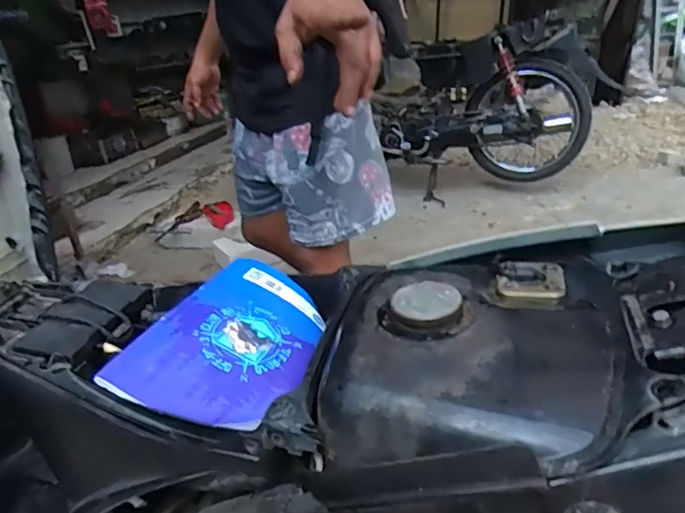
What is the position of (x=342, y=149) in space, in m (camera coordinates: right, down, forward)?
(-0.001, -0.195, 0.993)

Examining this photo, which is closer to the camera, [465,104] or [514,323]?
[514,323]

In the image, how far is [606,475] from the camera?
0.312 m

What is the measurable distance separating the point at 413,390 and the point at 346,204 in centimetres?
68.2

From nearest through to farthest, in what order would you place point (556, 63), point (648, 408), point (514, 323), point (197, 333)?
point (648, 408)
point (514, 323)
point (197, 333)
point (556, 63)

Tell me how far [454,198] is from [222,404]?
2.195m

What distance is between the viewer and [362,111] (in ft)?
3.317

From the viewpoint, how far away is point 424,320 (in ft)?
1.343

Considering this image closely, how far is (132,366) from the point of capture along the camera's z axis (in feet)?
1.480

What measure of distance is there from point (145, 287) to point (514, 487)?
0.420 m

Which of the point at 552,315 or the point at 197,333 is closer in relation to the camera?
the point at 552,315

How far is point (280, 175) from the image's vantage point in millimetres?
1047

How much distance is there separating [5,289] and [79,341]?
5.40 inches

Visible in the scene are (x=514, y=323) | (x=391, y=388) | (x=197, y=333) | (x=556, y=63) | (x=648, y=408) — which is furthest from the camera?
(x=556, y=63)

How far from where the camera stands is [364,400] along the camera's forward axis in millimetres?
372

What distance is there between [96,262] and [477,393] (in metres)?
2.031

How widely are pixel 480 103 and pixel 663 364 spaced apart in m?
2.123

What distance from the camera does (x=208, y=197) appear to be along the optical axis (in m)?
2.868

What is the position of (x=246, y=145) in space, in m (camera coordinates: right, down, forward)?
(-0.194, -0.226, 1.109)

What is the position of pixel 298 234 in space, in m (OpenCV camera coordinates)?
(-0.085, -0.042, 1.053)

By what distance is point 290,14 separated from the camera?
1.648 ft

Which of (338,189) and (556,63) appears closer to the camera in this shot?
(338,189)

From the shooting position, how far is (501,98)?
2.287 metres
